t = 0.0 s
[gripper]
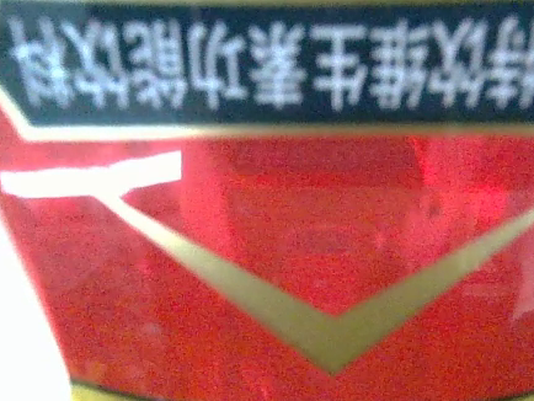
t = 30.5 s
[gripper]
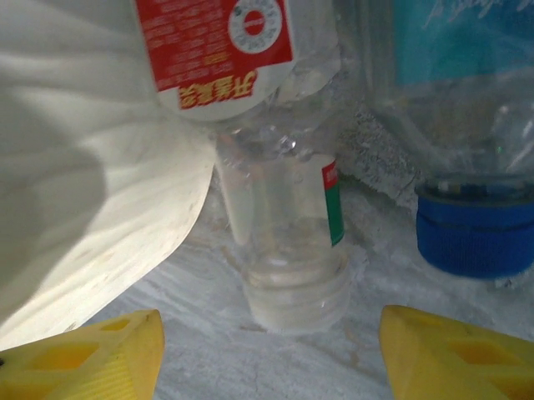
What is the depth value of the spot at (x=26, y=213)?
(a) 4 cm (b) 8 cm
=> b
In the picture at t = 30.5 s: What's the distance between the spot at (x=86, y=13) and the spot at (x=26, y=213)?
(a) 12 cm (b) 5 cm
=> b
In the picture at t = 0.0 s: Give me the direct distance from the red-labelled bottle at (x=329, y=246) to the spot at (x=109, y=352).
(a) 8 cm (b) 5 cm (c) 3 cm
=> c
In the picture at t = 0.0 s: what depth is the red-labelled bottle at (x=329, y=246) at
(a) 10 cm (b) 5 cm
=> b
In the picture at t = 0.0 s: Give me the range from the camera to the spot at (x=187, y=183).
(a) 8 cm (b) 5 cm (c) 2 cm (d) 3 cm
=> b
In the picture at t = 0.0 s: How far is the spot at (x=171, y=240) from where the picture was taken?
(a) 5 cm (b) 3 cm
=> a
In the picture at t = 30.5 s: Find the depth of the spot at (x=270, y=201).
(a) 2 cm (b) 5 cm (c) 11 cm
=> c
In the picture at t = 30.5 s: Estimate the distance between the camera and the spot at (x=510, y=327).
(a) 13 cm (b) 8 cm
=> a
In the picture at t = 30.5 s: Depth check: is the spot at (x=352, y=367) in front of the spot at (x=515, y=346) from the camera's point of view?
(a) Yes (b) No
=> b
